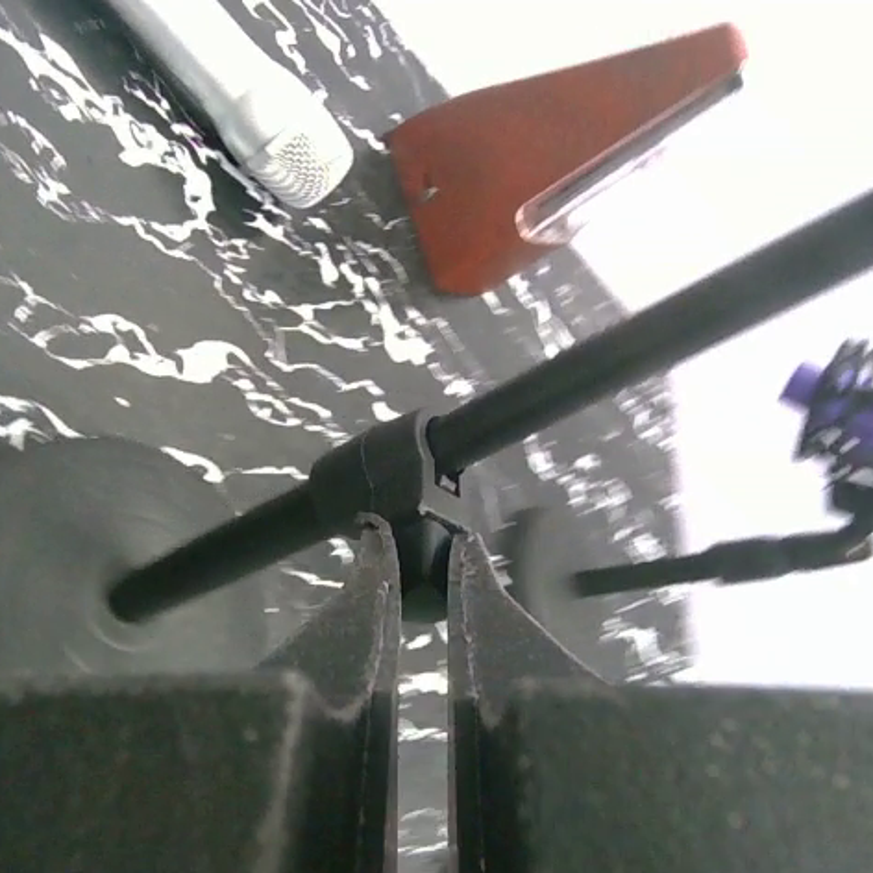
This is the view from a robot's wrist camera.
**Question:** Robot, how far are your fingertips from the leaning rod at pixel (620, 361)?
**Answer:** 53 mm.

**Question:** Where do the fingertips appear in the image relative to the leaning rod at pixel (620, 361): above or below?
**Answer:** Below.

